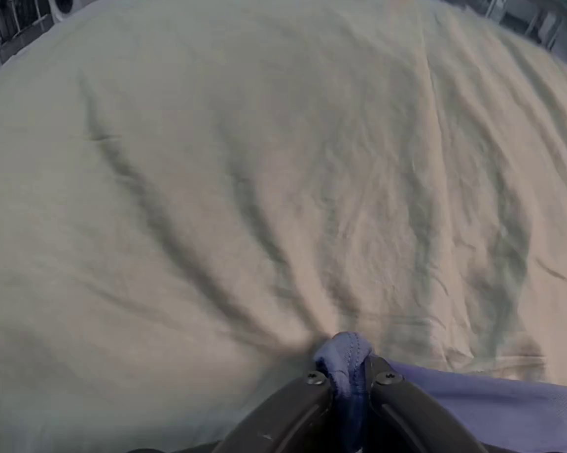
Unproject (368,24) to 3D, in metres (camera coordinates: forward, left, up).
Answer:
(0.265, -0.084, 0.239)

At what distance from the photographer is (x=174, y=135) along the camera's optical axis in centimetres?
15.3

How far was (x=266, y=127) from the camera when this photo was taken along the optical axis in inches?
6.08

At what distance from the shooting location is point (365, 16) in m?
0.283

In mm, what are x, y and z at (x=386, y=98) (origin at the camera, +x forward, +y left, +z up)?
(174, -68, 91)

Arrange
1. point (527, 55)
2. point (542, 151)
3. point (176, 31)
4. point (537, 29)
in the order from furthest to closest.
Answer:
point (537, 29)
point (527, 55)
point (176, 31)
point (542, 151)

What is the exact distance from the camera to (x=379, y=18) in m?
0.283

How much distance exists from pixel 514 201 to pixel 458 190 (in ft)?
0.143

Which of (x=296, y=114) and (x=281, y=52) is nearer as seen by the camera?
(x=296, y=114)

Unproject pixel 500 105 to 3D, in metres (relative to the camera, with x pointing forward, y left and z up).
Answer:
(0.189, -0.192, 0.118)

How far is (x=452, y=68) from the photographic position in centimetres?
21.8

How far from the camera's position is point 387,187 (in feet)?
0.438

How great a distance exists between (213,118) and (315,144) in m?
0.063

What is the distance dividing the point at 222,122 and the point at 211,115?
0.035 ft

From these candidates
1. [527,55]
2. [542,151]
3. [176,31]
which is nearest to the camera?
[542,151]

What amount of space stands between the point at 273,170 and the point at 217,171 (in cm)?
2.8

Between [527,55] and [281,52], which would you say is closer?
[281,52]

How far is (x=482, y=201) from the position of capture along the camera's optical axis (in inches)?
5.08

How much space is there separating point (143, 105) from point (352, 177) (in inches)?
5.91

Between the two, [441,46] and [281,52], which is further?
[441,46]

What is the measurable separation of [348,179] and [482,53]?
1.105 ft

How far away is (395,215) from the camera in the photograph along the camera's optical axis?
12.8 cm

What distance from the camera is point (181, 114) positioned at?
0.534 ft
